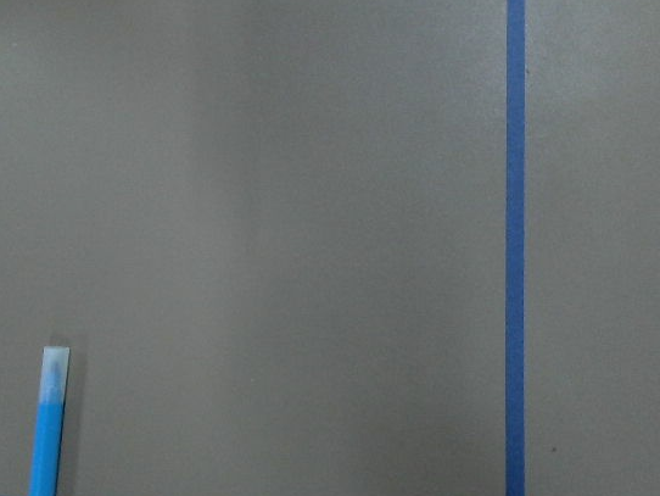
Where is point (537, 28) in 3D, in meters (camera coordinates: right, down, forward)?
(0.121, -0.128, 0.330)

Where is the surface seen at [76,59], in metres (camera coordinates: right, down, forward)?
(-0.174, -0.130, 0.386)

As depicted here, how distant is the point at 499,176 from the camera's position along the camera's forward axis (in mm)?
327

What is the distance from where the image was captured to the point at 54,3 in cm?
39.3

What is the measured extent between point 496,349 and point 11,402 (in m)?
0.32

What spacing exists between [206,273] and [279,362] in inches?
2.88

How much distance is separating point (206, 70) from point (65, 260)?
0.16m

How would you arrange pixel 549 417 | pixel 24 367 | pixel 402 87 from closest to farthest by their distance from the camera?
pixel 549 417 → pixel 402 87 → pixel 24 367

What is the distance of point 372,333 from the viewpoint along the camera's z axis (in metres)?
0.33

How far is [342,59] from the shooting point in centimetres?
35.0

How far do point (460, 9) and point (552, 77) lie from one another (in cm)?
6.8

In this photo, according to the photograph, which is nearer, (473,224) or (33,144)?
(473,224)

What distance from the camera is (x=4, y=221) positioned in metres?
0.39

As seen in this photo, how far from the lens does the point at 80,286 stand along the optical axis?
0.37m

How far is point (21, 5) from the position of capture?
0.40m

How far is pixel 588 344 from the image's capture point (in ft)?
1.02

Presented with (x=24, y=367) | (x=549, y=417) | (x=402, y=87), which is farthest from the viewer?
(x=24, y=367)

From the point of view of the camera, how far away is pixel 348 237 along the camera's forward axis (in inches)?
13.43

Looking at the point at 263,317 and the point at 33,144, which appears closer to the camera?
the point at 263,317

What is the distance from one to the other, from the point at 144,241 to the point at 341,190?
13.4cm

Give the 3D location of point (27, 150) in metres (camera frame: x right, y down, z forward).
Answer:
(-0.209, -0.067, 0.388)

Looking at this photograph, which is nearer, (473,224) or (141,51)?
(473,224)

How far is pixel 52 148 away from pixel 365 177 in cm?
21.7
